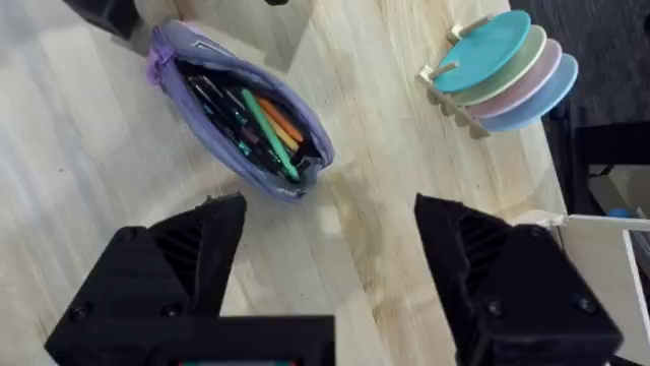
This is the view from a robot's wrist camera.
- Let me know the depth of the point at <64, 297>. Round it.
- 16 in
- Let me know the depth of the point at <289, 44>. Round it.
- 17 in
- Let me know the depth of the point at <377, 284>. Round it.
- 19 in
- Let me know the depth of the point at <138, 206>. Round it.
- 16 in
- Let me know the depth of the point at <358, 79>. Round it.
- 18 in
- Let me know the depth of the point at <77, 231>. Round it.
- 16 in
